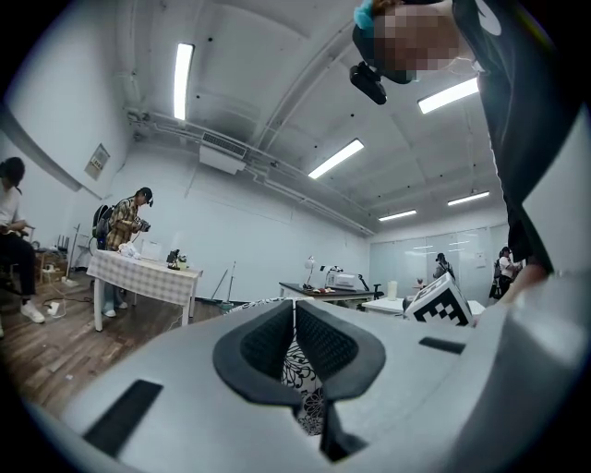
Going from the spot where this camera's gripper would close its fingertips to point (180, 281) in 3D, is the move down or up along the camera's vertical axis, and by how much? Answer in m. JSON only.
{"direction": "down", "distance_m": 0.360}

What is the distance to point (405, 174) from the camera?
124.17 inches

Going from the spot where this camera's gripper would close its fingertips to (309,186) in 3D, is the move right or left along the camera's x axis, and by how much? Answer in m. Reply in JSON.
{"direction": "right", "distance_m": 0.505}

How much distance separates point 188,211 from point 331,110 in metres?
3.429

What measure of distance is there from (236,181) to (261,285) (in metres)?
2.598

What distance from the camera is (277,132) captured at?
7.741 feet

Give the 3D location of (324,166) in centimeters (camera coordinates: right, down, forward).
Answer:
(59.1, -125.7, 245.2)

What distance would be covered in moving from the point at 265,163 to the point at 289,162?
2.611 ft

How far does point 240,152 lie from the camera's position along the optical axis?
7.973 feet

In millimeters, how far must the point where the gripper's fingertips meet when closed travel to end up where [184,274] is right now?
1382

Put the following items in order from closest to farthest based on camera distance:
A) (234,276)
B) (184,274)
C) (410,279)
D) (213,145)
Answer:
(184,274)
(213,145)
(234,276)
(410,279)

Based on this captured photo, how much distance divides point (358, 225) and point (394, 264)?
2.036m

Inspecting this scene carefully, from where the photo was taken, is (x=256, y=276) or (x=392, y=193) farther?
(x=392, y=193)

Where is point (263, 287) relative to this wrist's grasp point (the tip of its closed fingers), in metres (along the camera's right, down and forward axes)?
(-0.707, 1.237, 3.026)

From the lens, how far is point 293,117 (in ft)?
7.404

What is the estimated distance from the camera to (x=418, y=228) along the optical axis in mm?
4023

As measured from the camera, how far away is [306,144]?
2.894 metres

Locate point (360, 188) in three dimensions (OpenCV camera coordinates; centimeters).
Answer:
(224.6, -148.4, 427.7)

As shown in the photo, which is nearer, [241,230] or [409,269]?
[241,230]

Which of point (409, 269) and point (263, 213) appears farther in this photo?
point (409, 269)

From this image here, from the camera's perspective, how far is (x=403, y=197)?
3895mm

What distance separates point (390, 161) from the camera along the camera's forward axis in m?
2.905

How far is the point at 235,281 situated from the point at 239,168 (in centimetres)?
246.8

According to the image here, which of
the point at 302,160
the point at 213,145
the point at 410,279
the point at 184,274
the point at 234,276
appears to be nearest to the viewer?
the point at 184,274

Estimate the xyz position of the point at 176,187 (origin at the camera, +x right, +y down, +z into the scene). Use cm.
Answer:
(-249.3, -99.3, 239.9)

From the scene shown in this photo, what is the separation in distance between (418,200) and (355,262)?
132.79 inches

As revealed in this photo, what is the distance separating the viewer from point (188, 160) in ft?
8.422
